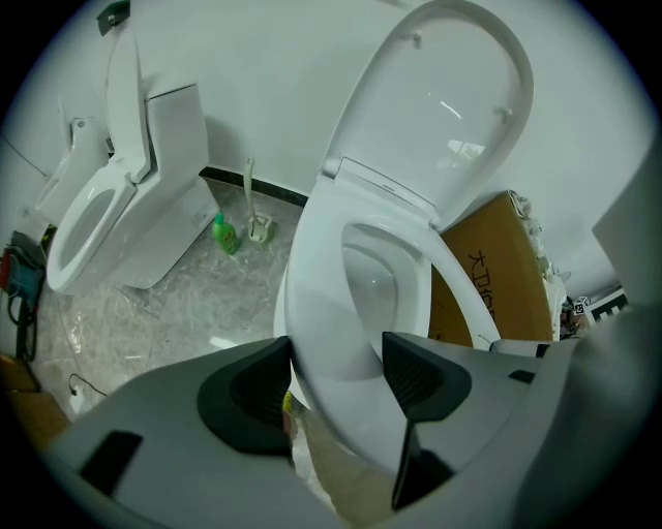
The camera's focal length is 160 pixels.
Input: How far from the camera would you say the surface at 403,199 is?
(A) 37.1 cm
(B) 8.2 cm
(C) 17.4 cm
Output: (A) 37.1 cm
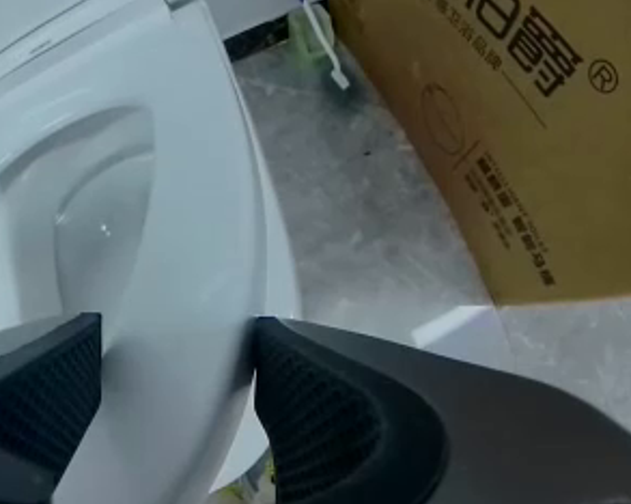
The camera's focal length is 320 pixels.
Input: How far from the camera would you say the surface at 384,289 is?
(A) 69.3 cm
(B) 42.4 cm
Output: (A) 69.3 cm
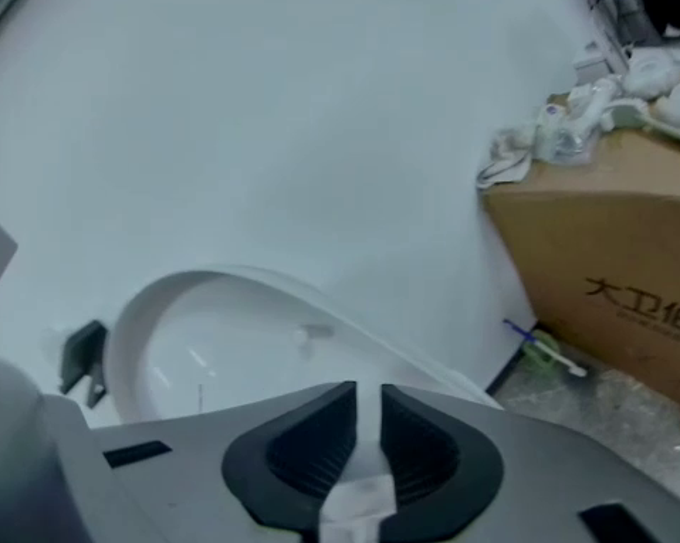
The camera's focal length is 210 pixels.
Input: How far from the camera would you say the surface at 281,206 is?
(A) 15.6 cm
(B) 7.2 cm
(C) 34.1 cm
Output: (C) 34.1 cm
